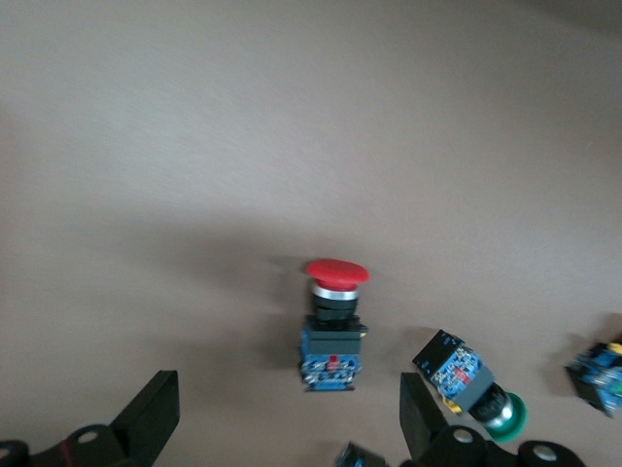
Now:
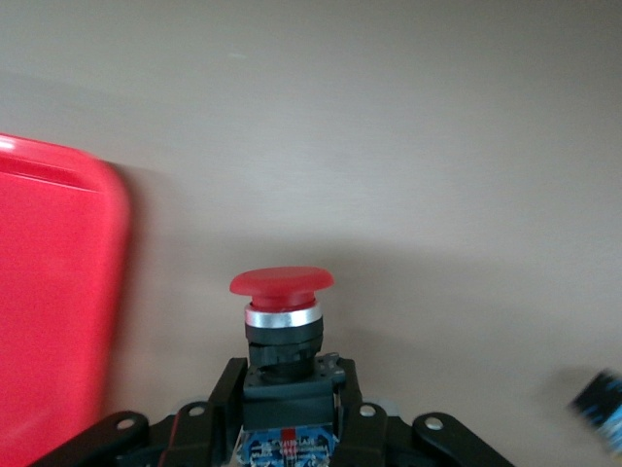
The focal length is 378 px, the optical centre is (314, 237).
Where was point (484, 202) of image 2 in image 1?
[350, 172]
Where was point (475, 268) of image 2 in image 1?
[337, 234]
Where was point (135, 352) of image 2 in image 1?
out of view
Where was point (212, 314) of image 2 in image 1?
[52, 267]
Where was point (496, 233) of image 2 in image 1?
[358, 202]
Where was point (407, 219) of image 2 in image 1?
[276, 180]
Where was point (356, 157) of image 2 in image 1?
[228, 110]
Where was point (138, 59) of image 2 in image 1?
out of view
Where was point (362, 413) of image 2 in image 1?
on the gripper
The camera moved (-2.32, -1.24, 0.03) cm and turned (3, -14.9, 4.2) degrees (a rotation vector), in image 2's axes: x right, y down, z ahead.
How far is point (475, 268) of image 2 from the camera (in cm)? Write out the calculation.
In image 1: (337, 234)
Lens distortion: small
Corrected for the turn = (337, 234) rotated by (-3, 14.9, -4.2) degrees = (440, 249)
Shift in x = 440 - 475 = -35 px
Pixels from centre = 440 - 314 = 126 px
Depth = (focal length * move right - pixels from centre * move ahead) / shift = (378 * (-2.32) - 126 * 0.03) / (-35) = (-876.96 - 3.78) / (-35) = -880.74 / (-35) = 25.2 cm
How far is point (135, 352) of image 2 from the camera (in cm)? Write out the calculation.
In image 1: out of view, so can't triangulate
Estimated depth: about 25.5 cm
